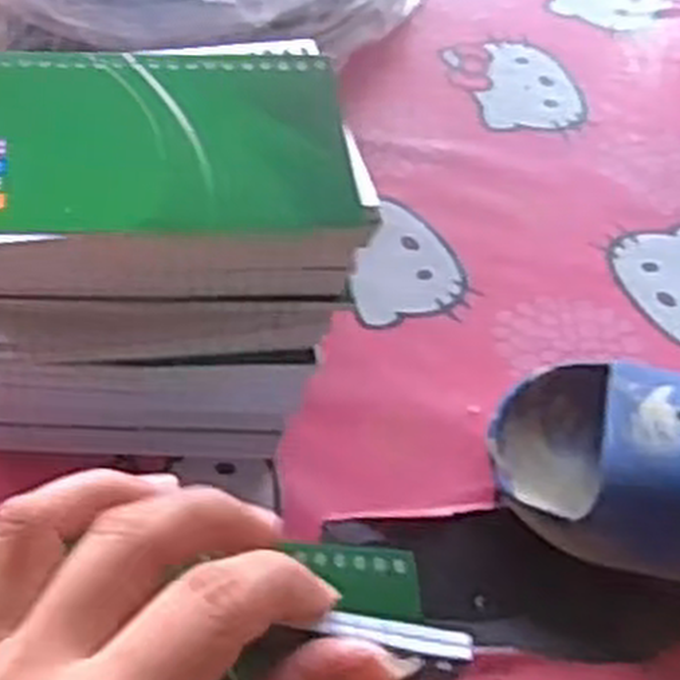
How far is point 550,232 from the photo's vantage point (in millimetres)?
574

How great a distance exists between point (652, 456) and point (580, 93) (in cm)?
27.1

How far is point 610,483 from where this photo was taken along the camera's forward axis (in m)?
0.45

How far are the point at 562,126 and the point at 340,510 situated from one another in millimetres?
281

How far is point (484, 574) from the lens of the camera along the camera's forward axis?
454 mm

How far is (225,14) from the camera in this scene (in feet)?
1.70

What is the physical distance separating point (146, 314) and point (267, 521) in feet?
0.34

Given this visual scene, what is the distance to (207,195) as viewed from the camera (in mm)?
322

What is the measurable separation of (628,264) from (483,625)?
20.8 cm

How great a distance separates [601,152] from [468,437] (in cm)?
21.3

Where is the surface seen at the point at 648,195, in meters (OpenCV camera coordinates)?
(0.162, -0.081, 0.602)

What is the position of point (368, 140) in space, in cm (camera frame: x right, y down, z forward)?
(1.6, -11.2, 59.5)

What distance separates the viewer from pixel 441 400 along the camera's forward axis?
0.50 meters

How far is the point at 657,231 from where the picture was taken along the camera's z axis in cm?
58.7

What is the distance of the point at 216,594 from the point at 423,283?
1.028ft

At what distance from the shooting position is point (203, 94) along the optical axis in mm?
346

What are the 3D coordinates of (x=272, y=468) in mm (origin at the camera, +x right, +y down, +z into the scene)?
(-30, 52, 467)

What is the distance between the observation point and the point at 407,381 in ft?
1.66
